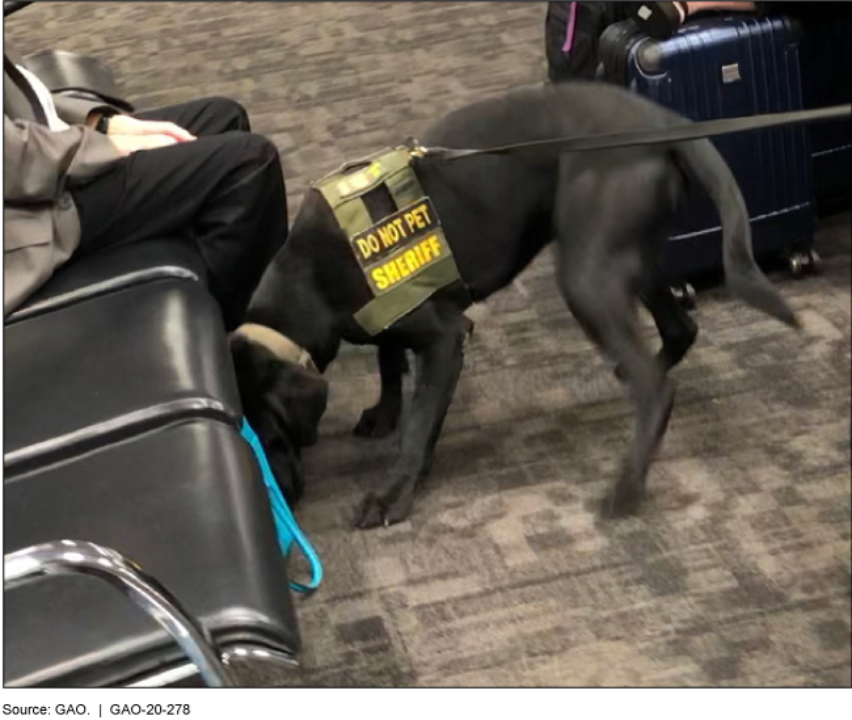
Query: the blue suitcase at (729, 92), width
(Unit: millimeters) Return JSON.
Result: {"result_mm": 418}
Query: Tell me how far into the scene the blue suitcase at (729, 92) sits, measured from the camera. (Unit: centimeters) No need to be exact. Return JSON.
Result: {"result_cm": 349}
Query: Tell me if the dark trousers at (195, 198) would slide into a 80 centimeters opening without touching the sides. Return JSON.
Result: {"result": true}
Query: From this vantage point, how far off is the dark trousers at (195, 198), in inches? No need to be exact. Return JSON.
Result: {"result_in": 124}
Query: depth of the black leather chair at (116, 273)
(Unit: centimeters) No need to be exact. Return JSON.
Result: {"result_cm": 303}
